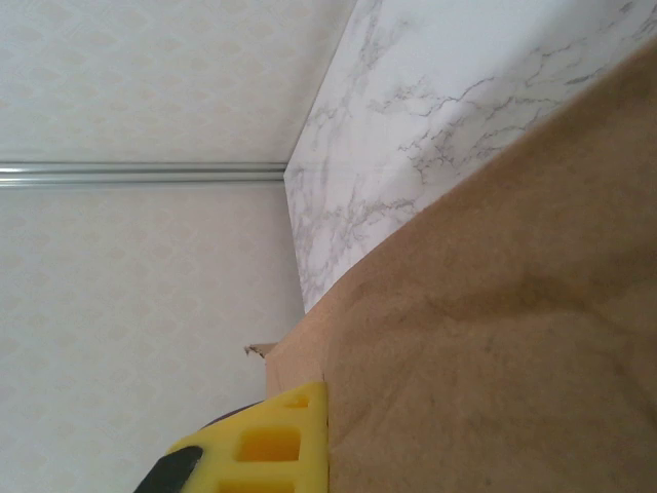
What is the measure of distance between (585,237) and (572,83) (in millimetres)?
131

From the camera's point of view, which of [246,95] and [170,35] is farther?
[246,95]

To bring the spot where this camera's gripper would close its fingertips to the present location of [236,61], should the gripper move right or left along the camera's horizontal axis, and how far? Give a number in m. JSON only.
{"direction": "left", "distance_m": 0.120}

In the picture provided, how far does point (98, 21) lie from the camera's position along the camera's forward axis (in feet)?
1.396

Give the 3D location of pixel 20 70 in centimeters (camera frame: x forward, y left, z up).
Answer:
(47.0, 36.2, 21.1)

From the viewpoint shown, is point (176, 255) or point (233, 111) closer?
point (233, 111)

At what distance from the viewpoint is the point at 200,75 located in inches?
21.01

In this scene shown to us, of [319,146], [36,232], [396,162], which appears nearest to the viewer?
[396,162]

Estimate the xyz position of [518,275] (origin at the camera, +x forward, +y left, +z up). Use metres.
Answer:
(0.110, -0.052, -0.007)

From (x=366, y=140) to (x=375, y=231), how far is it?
3.85 inches

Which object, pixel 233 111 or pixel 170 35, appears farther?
pixel 233 111

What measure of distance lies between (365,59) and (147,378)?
22.31 inches

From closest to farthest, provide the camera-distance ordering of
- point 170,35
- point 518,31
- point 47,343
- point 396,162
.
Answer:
point 518,31, point 396,162, point 170,35, point 47,343

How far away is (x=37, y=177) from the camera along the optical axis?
66.6cm

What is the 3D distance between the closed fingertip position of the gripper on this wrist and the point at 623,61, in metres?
0.183

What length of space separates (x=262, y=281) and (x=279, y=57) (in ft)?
1.273

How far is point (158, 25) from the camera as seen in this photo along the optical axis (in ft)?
1.462

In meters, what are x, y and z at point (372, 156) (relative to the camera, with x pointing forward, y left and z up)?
(0.419, -0.045, 0.097)

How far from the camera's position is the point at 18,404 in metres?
0.578

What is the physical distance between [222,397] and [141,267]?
262 millimetres

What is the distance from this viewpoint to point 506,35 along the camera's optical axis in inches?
9.47

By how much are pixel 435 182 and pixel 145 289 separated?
55.2 cm

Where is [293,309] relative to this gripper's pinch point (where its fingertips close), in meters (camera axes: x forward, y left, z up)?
(0.656, 0.066, -0.075)

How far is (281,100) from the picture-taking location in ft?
2.035

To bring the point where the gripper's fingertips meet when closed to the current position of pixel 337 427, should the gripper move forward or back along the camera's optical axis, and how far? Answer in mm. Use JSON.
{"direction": "back", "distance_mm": 20}

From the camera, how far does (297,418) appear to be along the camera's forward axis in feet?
0.241

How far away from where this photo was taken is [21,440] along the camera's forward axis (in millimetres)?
566
